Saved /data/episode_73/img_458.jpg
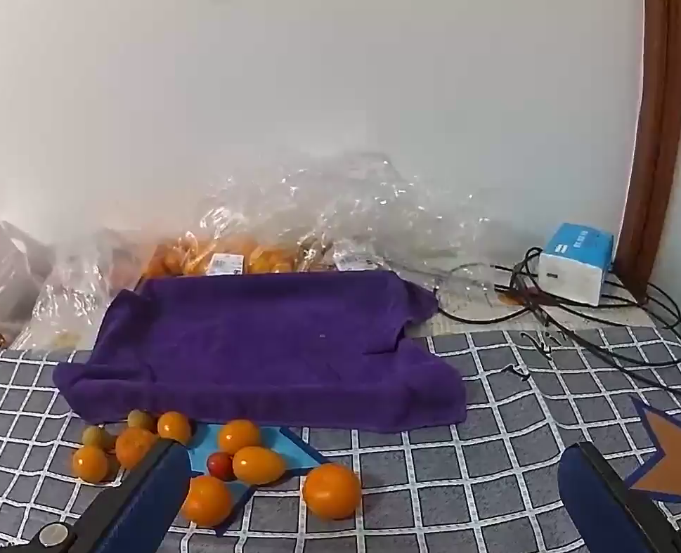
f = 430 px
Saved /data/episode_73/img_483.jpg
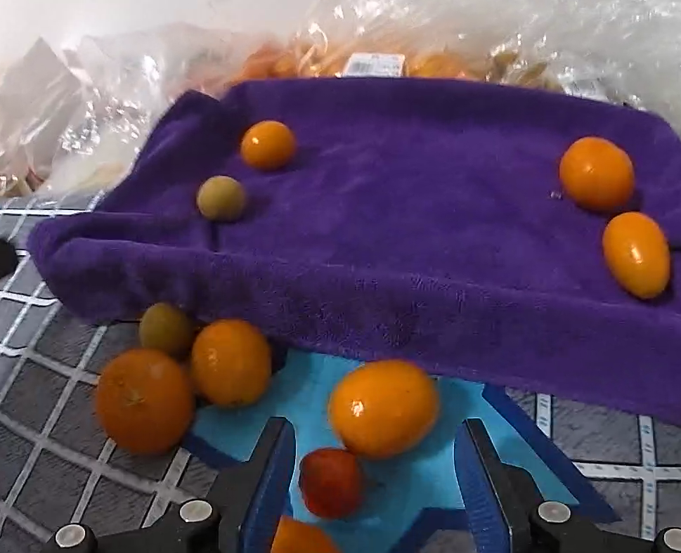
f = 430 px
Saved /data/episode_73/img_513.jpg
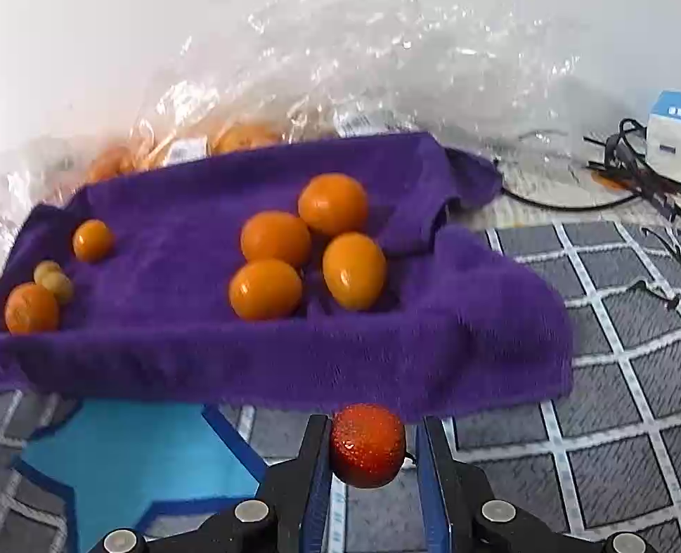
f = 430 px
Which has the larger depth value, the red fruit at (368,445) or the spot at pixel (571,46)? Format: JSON {"value": "spot at pixel (571,46)"}
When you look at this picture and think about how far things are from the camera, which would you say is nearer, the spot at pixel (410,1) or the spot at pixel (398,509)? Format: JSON {"value": "spot at pixel (398,509)"}
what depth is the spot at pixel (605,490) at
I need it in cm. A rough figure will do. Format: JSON {"value_cm": 12}
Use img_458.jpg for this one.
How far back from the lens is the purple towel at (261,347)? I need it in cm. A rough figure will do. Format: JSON {"value_cm": 45}
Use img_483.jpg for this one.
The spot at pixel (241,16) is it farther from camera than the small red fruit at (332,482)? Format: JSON {"value": true}
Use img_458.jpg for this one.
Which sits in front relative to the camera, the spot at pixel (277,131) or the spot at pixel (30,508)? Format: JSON {"value": "spot at pixel (30,508)"}
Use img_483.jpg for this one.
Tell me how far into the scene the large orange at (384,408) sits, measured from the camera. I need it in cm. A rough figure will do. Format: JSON {"value_cm": 12}
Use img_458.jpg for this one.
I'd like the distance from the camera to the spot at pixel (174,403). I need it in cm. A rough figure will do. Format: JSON {"value_cm": 36}
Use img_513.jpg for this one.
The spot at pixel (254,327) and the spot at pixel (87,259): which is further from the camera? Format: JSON {"value": "spot at pixel (87,259)"}
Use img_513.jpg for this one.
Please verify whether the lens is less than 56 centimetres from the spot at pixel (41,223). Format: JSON {"value": true}
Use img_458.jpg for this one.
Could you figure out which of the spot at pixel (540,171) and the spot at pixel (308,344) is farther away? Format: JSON {"value": "spot at pixel (540,171)"}
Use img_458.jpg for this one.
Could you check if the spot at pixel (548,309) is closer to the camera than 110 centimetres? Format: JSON {"value": true}
